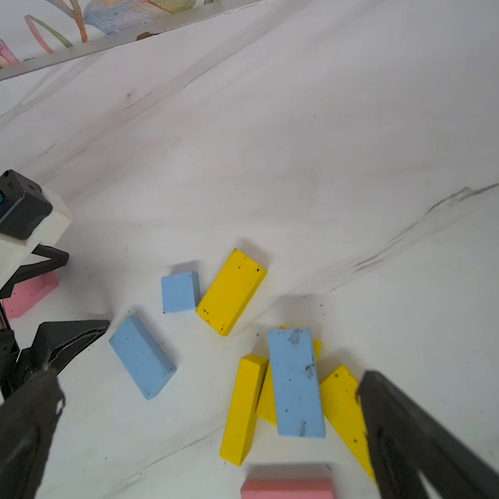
<question>Measuring x from the photo's centre, increasing to the right, is the blue brick at (147, 363)'s horizontal error negative or positive? Return JSON.</question>
<answer>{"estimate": "negative"}</answer>
<question>If you stuck a marker halfway between the yellow oblong block at (251, 370) and the blue brick at (147, 363), which side of the marker would the yellow oblong block at (251, 370) be on, right or left? Return JSON.</question>
<answer>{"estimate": "right"}</answer>
